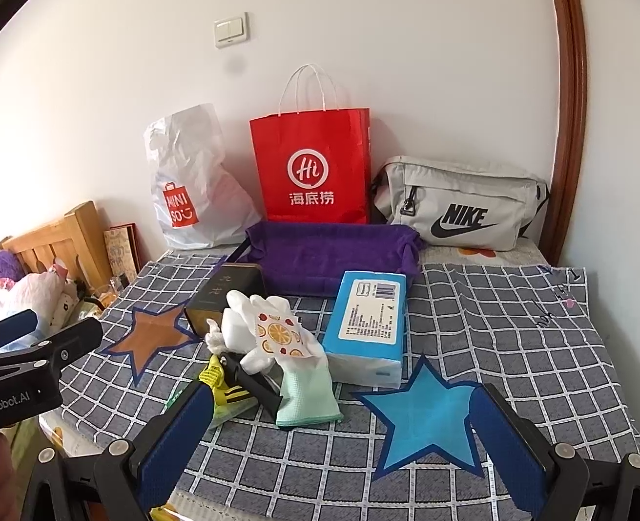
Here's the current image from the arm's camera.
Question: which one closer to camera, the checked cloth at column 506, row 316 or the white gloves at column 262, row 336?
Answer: white gloves

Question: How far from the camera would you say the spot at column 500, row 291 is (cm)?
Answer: 45.3

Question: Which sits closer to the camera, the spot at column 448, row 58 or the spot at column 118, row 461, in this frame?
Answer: spot at column 118, row 461

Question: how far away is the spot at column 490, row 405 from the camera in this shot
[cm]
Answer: 8.2

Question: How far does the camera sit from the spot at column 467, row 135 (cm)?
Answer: 60.5

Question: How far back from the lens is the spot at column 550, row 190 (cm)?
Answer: 60.5

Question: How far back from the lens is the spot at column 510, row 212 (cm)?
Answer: 52.7

